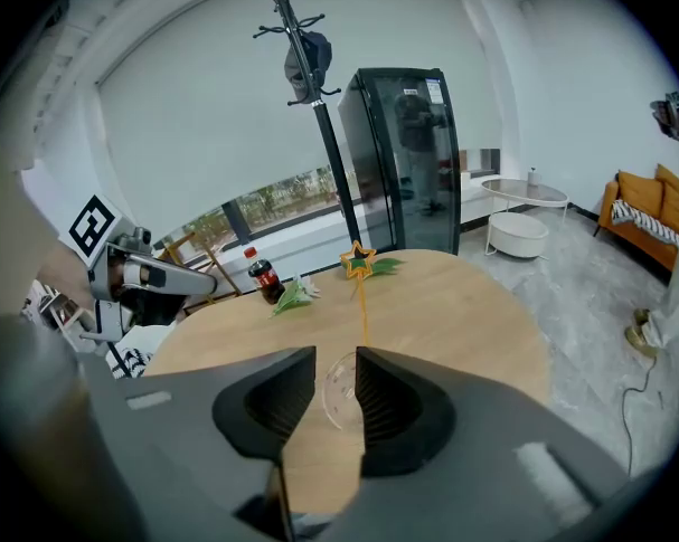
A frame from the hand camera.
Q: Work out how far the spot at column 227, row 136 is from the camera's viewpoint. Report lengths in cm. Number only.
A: 78.8
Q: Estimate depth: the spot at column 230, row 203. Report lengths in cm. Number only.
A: 107.5
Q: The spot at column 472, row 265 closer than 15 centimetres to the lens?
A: no
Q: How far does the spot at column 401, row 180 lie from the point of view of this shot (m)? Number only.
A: 0.582
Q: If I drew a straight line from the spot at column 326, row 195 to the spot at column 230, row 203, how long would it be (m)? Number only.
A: 0.740
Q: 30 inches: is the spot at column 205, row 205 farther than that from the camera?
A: yes
